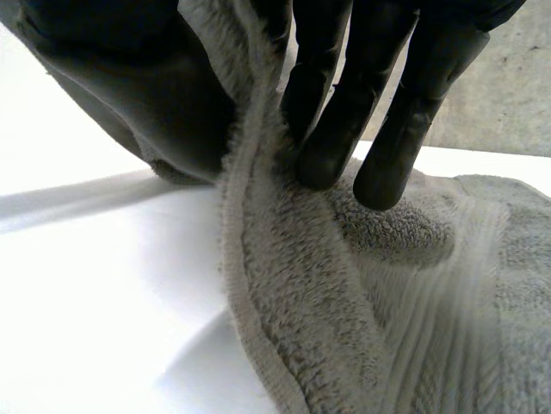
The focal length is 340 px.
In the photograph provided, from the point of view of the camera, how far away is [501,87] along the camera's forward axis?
22.13 inches

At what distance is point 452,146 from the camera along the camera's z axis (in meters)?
0.624

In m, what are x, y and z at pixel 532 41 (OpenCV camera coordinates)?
(0.407, -0.254, 0.526)

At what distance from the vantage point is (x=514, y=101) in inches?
21.96

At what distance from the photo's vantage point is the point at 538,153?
0.559 metres

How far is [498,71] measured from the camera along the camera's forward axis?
1.831ft

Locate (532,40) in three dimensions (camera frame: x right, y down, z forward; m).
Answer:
(0.407, -0.255, 0.526)

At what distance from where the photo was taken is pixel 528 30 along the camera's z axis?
0.525 m

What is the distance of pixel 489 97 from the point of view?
1.886ft

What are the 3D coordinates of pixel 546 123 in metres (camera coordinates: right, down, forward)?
(0.443, -0.130, 0.543)

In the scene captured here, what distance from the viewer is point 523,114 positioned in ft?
1.824

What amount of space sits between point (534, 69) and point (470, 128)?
122 millimetres

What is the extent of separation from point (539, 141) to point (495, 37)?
18.6 cm

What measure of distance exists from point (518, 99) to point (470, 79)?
0.268 ft

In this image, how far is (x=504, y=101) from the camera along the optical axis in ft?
1.851
